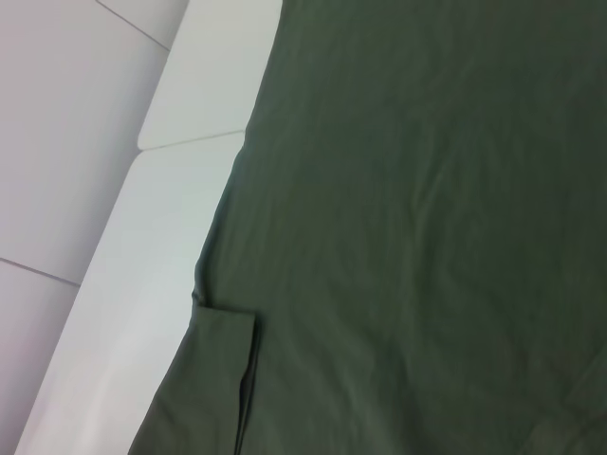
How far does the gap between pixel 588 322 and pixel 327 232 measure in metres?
0.220

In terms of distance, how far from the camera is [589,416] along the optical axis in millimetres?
289

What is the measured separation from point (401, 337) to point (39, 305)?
61.9 centimetres

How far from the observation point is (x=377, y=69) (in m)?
0.511

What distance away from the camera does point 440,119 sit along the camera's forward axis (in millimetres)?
435

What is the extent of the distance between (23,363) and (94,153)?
1.029 feet

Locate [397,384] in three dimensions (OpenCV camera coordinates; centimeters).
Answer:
(5.7, 10.0, 37.3)

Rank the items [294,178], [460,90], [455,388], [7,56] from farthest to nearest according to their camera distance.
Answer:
[7,56]
[294,178]
[460,90]
[455,388]

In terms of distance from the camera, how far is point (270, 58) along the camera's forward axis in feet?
2.152

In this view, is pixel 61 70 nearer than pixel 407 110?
No

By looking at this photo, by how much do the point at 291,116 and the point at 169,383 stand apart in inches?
11.21

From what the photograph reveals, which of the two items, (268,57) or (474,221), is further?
(268,57)

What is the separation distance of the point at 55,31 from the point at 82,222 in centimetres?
26.9

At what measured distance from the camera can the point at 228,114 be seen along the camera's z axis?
0.683m

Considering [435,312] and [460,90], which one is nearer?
[435,312]

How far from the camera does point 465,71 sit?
1.430 feet

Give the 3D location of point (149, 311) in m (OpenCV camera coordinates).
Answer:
(-0.176, 0.090, 0.634)

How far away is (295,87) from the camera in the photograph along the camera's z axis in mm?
596

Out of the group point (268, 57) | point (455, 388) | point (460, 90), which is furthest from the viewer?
point (268, 57)

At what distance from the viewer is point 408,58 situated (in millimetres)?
487

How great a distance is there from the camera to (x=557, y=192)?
1.138ft

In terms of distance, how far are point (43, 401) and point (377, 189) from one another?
1.771 feet

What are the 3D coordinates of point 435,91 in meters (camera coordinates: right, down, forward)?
(0.099, -0.108, 0.449)
